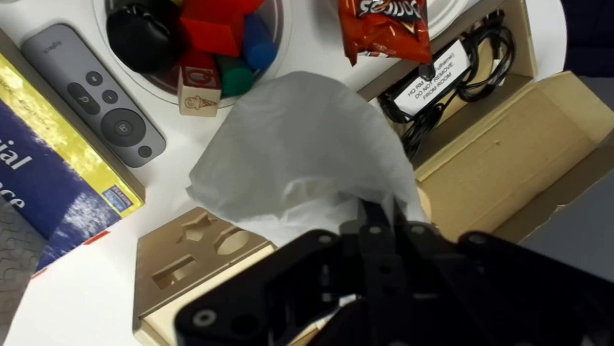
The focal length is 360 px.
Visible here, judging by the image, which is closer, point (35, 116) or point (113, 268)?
point (35, 116)

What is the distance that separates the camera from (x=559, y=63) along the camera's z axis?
0.538 meters

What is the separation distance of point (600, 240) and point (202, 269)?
1294 millimetres

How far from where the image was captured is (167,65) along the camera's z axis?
0.938ft

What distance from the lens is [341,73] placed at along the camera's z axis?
0.415m

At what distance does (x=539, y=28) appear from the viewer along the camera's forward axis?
49.8 centimetres

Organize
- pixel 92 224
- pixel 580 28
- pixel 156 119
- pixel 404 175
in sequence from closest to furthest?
pixel 404 175 < pixel 92 224 < pixel 156 119 < pixel 580 28

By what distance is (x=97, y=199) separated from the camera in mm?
330

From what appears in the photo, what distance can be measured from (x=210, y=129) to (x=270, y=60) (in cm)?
11.2

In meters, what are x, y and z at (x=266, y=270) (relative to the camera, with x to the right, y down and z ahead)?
(-0.012, 0.028, 0.103)

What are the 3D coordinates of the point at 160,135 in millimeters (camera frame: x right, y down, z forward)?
(-150, -38, 370)

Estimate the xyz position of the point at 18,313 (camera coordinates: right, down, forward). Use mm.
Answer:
(-313, 153, 392)

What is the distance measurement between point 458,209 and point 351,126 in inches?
13.46

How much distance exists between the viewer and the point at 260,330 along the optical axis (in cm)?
8.6

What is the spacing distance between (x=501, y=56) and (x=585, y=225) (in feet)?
3.272

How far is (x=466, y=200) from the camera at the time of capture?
0.457m

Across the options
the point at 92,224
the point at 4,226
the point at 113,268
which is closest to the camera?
the point at 4,226

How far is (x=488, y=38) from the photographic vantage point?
46.3 centimetres

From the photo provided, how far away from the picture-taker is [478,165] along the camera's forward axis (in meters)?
0.463

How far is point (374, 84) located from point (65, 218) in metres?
0.345

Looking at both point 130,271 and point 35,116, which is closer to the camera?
point 35,116

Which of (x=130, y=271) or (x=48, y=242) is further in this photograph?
(x=130, y=271)

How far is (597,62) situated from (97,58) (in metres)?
1.451
